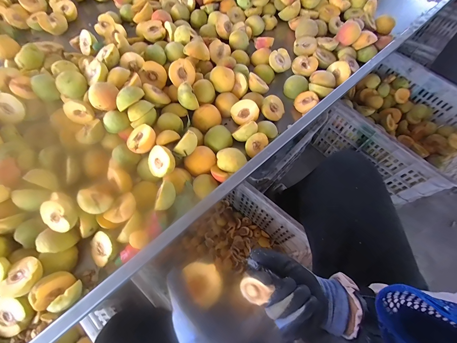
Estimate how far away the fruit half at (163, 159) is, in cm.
45.0
